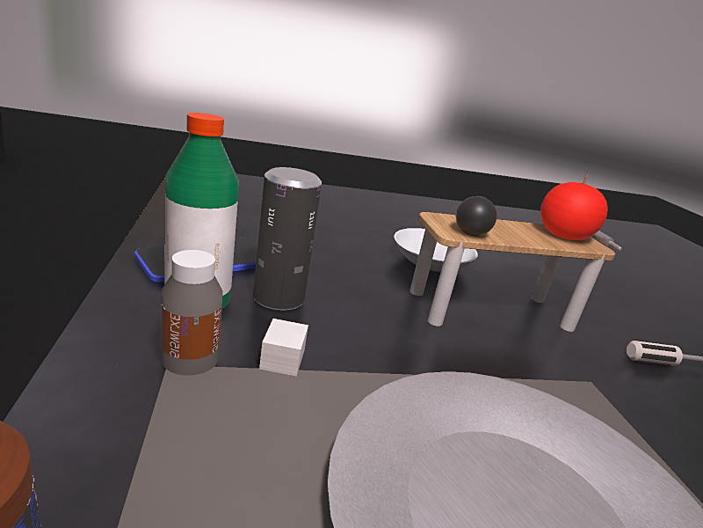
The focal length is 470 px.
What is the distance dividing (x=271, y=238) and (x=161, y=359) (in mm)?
141

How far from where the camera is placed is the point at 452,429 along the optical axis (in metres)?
0.352

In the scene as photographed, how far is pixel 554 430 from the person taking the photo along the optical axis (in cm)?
36.3

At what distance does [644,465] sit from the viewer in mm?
336

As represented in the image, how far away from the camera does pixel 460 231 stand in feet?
1.597

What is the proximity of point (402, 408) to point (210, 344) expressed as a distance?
0.504ft

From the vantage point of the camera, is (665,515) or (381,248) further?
(381,248)

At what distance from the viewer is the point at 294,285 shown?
0.462 metres

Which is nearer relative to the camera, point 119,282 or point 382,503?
point 382,503

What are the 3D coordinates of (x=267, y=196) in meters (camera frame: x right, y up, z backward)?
(-0.076, 0.061, -0.428)

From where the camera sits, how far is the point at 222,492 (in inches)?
10.97

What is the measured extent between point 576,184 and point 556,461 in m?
0.292

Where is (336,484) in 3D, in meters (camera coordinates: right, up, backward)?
(-0.009, -0.128, -0.276)

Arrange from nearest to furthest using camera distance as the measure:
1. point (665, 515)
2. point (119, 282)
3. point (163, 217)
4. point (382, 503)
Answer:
point (382, 503)
point (665, 515)
point (119, 282)
point (163, 217)

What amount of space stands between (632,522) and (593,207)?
0.296 meters

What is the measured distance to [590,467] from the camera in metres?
0.338

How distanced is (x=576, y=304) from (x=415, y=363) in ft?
0.719

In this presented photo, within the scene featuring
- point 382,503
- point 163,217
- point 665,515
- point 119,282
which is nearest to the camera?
point 382,503

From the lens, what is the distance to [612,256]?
505 mm

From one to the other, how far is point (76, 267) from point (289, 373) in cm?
184.0

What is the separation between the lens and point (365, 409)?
0.337m

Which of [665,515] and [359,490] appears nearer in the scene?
[359,490]

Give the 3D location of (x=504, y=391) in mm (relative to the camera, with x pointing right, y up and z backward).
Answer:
(126, -104, -388)
